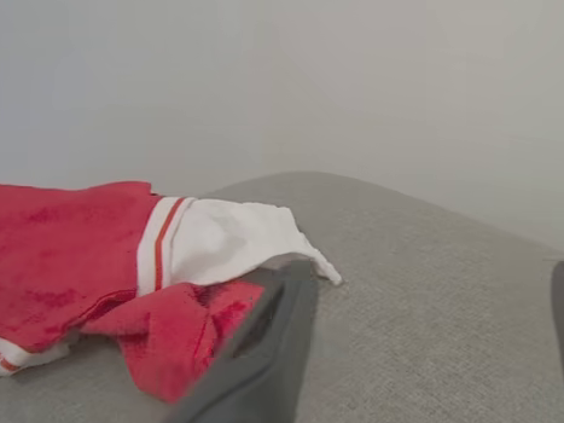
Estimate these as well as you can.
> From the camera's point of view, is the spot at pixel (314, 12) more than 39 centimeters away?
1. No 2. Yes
2. Yes
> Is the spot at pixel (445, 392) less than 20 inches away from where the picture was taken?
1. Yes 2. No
1. Yes
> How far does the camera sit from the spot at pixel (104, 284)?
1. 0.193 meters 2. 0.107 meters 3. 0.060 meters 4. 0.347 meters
4. 0.347 meters
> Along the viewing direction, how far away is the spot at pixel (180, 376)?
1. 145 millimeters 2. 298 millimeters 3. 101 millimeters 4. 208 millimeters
2. 298 millimeters
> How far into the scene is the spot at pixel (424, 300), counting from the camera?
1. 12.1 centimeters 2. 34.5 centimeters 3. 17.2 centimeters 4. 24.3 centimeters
2. 34.5 centimeters
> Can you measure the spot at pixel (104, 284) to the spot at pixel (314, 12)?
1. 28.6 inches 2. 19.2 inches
2. 19.2 inches
